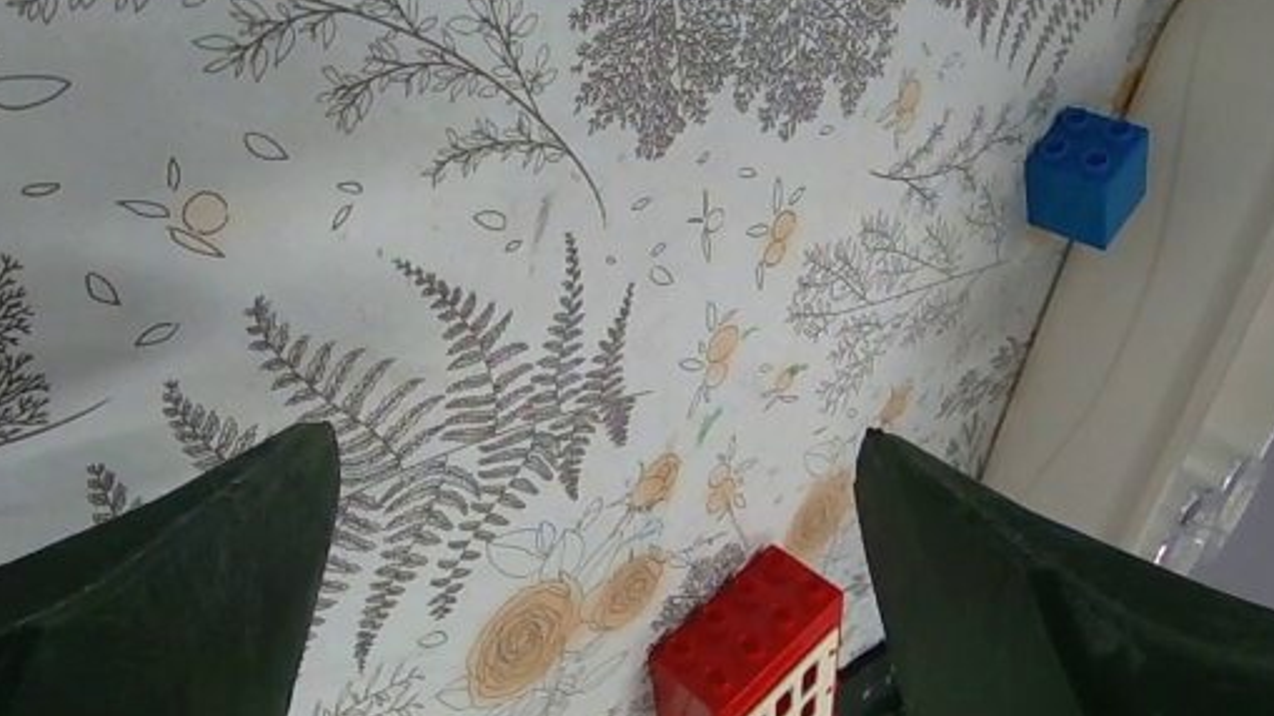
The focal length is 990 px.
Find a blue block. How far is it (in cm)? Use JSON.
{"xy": [1090, 161], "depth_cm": 35.8}
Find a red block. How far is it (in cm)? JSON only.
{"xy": [744, 674], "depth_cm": 31.4}
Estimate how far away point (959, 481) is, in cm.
11.8
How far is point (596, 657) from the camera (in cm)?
30.0
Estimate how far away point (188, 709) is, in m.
0.098
